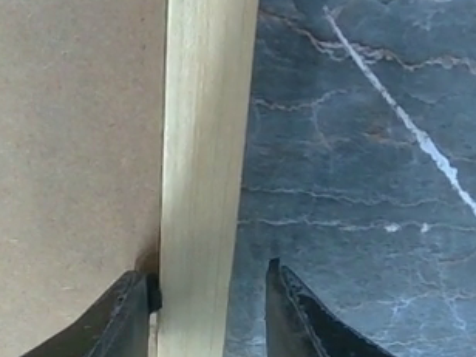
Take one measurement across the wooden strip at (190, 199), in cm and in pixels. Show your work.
True size: about 1.7 cm
Edge pixels: (162, 197), (237, 204)
Size in the image = sqrt((237 - 162)^2 + (204 - 197)^2) = 75 px
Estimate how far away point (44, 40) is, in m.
0.133
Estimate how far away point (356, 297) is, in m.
0.159
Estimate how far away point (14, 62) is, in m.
0.135
